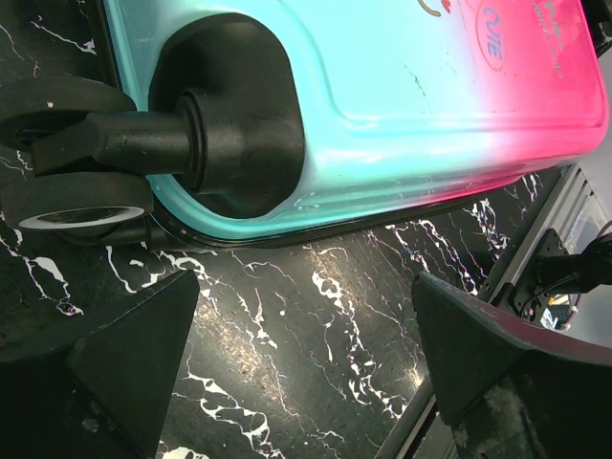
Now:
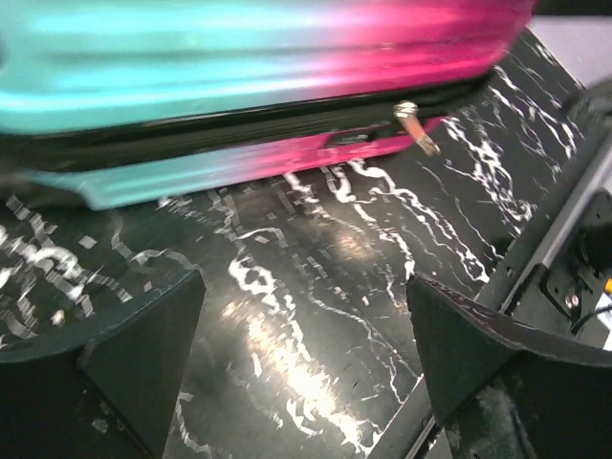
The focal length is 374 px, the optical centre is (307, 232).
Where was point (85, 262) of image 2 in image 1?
[212, 268]
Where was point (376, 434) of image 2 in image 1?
[403, 405]
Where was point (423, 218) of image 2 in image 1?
[438, 244]
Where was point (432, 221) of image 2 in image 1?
[444, 247]
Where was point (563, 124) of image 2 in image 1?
[531, 175]
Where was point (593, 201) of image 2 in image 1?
[545, 237]
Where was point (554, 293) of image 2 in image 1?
[518, 305]
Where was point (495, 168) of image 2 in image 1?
[486, 207]
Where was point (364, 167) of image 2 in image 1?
hidden
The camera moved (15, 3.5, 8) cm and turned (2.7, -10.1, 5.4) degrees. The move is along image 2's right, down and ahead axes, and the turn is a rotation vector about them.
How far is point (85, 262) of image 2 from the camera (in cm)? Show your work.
Same point in image 1: (212, 268)
Lens distortion: small
Corrected for the turn = (212, 268) rotated by (-2.7, 10.1, -5.4) degrees = (284, 290)
Shift in x = 284 - 85 = 199 px
Pixels from centre = 284 - 307 = -23 px
Depth = (focal length · move right - pixels from centre · move ahead) / shift = (374 · 15 - (-23) · 8) / 199 = (5610 - (-184)) / 199 = 5794 / 199 = 29.1 cm
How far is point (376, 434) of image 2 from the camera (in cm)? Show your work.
Same point in image 1: (403, 405)
Lens distortion: small
Corrected for the turn = (403, 405) rotated by (-2.7, 10.1, -5.4) degrees = (499, 426)
Shift in x = 499 - 376 = 123 px
Pixels from centre = 499 - 307 = 192 px
Depth = (focal length · move right - pixels from centre · move ahead) / shift = (374 · 15 - 192 · 8) / 123 = (5610 - 1536) / 123 = 4074 / 123 = 33.1 cm
